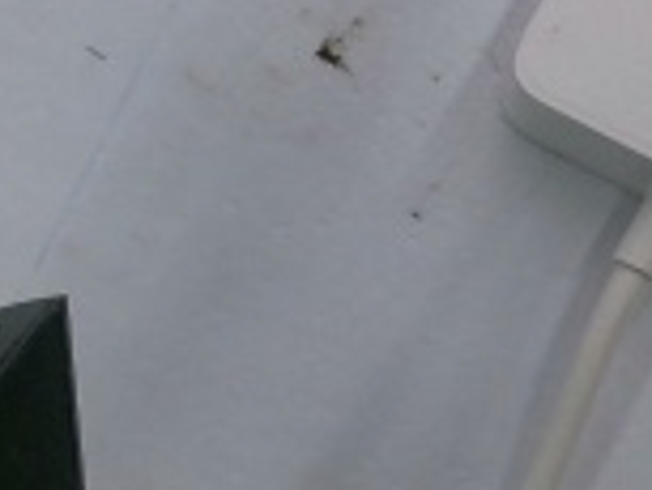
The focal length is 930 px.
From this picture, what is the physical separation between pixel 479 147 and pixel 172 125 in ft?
0.240

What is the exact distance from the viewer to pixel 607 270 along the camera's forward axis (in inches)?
8.20

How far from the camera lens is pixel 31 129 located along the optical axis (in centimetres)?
23.3

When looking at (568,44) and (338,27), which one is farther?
(338,27)

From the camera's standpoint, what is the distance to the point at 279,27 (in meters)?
0.226

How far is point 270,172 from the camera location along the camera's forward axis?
8.76 inches

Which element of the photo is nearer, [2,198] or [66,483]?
[66,483]

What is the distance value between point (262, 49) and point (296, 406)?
8.5cm

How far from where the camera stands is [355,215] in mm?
218

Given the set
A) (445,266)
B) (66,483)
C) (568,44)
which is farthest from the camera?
(445,266)

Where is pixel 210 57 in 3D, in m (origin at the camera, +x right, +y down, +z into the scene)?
(-0.028, -0.044, 0.228)

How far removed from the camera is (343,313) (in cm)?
21.6

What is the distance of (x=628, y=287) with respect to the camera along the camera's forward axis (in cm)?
19.3

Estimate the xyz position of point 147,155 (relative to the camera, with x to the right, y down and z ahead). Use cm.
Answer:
(-4.4, -2.1, 22.8)

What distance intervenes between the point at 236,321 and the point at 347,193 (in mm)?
40

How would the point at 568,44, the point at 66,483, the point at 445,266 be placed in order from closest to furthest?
the point at 66,483, the point at 568,44, the point at 445,266

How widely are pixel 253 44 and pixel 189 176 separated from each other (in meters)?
0.035

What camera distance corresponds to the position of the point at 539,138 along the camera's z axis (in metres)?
0.208

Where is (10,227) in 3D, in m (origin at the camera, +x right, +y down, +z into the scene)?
(-0.079, -0.004, 0.231)

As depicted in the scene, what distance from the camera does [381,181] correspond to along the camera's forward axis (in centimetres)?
21.8

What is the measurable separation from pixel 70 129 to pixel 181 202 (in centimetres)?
3.4

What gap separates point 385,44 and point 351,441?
93mm
